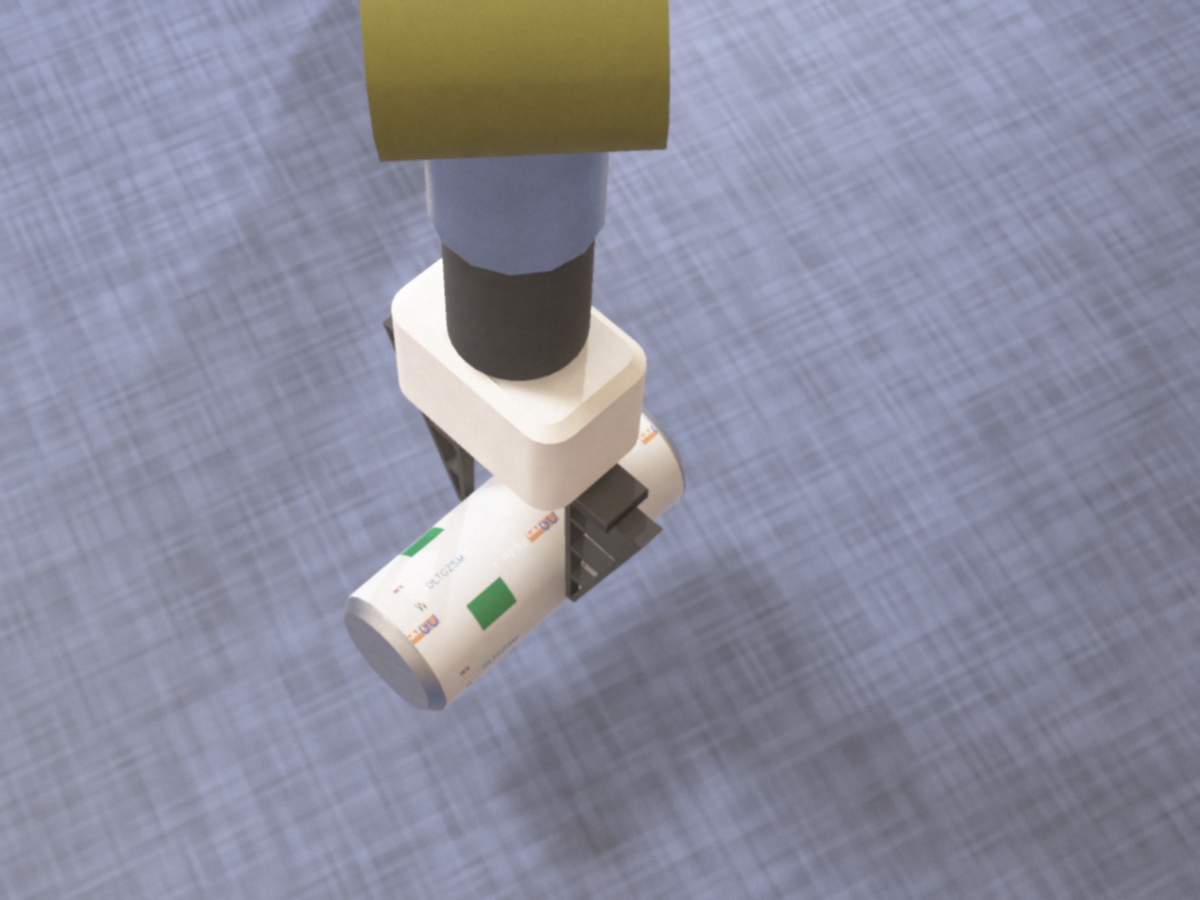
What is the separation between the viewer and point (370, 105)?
430 mm

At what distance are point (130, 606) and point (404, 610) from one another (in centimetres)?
19.8

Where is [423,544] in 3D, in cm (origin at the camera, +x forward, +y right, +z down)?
(66.5, -6.4, 3.4)

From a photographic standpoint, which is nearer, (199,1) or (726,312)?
(726,312)

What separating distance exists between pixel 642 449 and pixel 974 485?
200mm

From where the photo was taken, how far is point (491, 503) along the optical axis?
0.670m

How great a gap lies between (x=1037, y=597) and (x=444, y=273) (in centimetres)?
36.8

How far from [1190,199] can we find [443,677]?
0.461 m

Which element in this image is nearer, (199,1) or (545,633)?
(545,633)

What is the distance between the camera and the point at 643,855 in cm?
74.1

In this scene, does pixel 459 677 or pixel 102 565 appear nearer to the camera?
pixel 459 677

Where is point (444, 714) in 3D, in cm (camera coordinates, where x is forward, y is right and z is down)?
(76.8, -6.5, 11.1)

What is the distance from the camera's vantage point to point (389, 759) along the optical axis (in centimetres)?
75.9

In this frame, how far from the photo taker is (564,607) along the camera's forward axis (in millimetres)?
789

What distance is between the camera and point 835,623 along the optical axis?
0.786m

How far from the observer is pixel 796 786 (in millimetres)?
754

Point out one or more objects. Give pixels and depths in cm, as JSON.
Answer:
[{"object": "can", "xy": [483, 581], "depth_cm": 65.3}]

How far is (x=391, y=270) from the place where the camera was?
86.7cm
